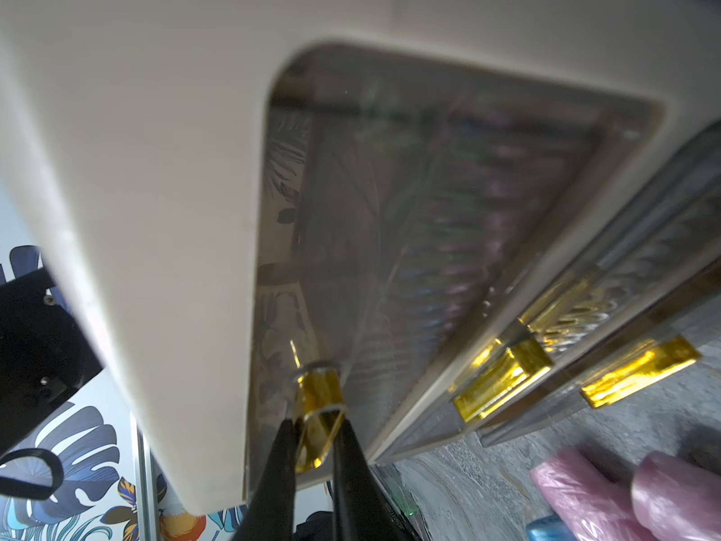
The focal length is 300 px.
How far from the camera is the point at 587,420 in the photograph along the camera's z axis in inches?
9.01

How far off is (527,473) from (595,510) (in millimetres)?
73

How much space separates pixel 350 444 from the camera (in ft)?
0.266

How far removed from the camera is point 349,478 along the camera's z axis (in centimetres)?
7.0

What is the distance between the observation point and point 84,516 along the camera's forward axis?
1.734ft

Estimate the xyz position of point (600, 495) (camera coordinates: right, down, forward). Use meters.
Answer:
(0.139, 0.124, 0.203)

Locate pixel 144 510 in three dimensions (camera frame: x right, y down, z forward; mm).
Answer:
(-435, 452, 560)

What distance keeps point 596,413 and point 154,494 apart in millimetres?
746

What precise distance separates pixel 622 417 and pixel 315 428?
21.3 cm

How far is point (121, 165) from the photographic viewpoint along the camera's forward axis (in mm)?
36

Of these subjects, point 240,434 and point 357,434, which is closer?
point 240,434

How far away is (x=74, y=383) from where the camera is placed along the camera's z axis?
154 mm

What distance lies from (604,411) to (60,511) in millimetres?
861

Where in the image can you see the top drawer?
(438, 211)

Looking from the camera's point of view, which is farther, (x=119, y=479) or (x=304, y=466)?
(x=119, y=479)

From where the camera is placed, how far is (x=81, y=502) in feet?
1.722

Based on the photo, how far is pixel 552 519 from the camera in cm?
23.0

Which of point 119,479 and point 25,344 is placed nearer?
point 25,344
